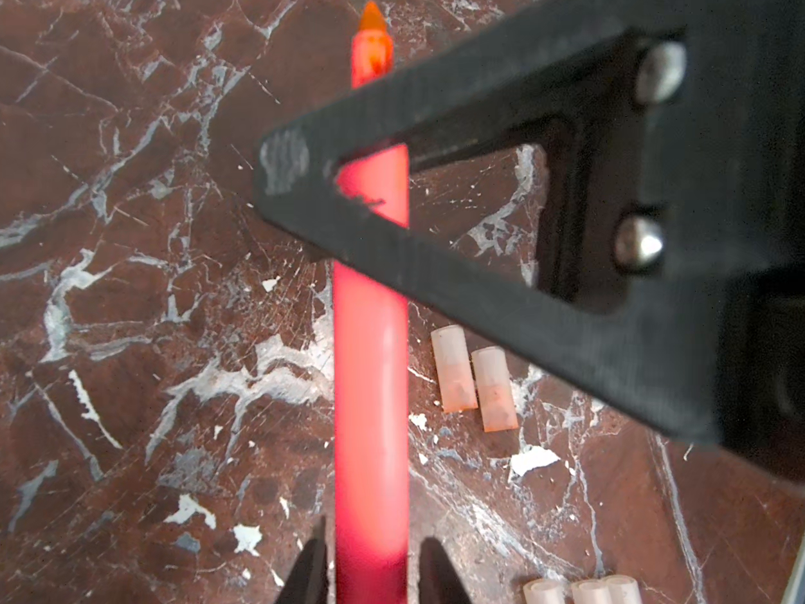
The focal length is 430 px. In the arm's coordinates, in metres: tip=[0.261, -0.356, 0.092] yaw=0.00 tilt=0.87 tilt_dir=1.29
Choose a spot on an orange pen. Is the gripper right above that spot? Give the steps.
Orange pen: at (370, 309)
Spot straight below the gripper: (370, 567)
Offset right in the image ≈ -0.009 m
Offset up in the image ≈ 0.045 m
Image right, in the arm's axes = (cos(yaw), sin(yaw)) = (cos(0.00), sin(0.00)) = (1.000, 0.000)
Image up, in the arm's axes = (-sin(yaw), cos(yaw)) = (0.000, 1.000)
Move = offset right * image right + offset up * image up = -0.009 * (1.000, 0.000) + 0.045 * (0.000, 1.000) = (-0.009, 0.045) m
New position = tip + move = (0.261, -0.356) + (-0.009, 0.045) = (0.252, -0.311) m
Length of the move = sqrt((-0.009)^2 + 0.045^2) = 0.046 m
Lined up (within 0.02 m)? 0.046 >= 0.02, so no
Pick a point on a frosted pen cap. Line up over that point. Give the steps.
Frosted pen cap: at (451, 354)
Spot straight below the gripper: (370, 567)
Offset right in the image ≈ 0.062 m
Offset up in the image ≈ 0.069 m
Image right, in the arm's axes = (cos(yaw), sin(yaw)) = (cos(0.00), sin(0.00)) = (1.000, 0.000)
Image up, in the arm's axes = (-sin(yaw), cos(yaw)) = (0.000, 1.000)
Move = offset right * image right + offset up * image up = 0.062 * (1.000, 0.000) + 0.069 * (0.000, 1.000) = (0.062, 0.069) m
New position = tip + move = (0.261, -0.356) + (0.062, 0.069) = (0.323, -0.287) m
Length of the move = sqrt(0.062^2 + 0.069^2) = 0.093 m
Lined up before moving (within 0.02 m)? 0.093 >= 0.02, so no
